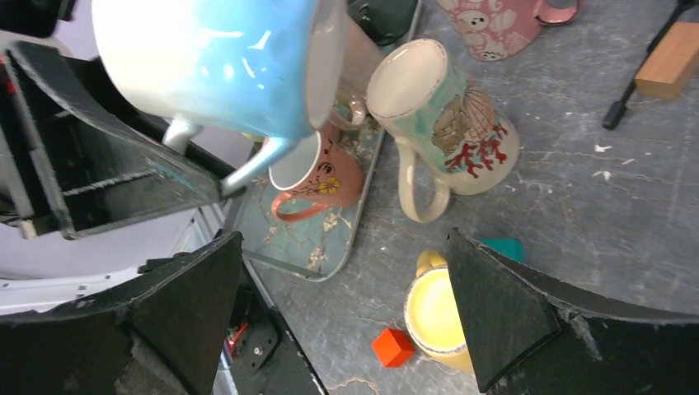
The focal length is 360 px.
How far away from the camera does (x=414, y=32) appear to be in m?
0.491

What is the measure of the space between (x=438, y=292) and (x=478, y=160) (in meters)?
0.135

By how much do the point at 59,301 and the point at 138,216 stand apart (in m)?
0.331

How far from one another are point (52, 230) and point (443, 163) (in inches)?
10.75

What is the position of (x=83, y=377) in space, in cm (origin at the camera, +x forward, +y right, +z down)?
(6.1, -4.6, 3.1)

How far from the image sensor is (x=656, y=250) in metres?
0.250

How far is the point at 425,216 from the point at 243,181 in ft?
0.684

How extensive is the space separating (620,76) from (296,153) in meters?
0.324

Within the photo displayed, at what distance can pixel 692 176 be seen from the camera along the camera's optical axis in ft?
0.825

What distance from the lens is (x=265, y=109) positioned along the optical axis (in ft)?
0.496

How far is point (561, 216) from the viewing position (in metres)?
0.297

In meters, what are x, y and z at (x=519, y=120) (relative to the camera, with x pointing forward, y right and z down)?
(0.352, 0.171, -0.078)

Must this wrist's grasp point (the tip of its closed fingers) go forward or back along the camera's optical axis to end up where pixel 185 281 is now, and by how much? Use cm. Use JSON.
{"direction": "back", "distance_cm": 5.3}

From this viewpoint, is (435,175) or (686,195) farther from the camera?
(435,175)

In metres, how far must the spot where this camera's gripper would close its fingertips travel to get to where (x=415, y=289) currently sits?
0.119

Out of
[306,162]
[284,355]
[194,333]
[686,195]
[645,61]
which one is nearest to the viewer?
[194,333]

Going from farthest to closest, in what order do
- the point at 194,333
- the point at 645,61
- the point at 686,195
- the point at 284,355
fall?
the point at 284,355 → the point at 645,61 → the point at 686,195 → the point at 194,333

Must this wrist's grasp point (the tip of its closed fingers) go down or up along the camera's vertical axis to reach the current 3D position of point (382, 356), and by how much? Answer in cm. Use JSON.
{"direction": "down", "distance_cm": 13.1}

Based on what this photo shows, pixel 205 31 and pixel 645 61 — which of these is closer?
pixel 205 31

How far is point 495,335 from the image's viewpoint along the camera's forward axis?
0.327ft

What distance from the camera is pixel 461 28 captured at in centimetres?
36.8

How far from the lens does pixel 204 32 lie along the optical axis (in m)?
0.135

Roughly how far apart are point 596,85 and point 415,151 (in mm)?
177

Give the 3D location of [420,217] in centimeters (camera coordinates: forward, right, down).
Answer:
(33.7, 6.9, 1.8)

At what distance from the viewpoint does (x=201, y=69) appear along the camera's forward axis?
141 millimetres

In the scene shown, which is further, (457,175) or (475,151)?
(457,175)

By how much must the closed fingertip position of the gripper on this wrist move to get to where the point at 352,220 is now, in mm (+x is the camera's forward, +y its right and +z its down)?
(298, 7, 10)
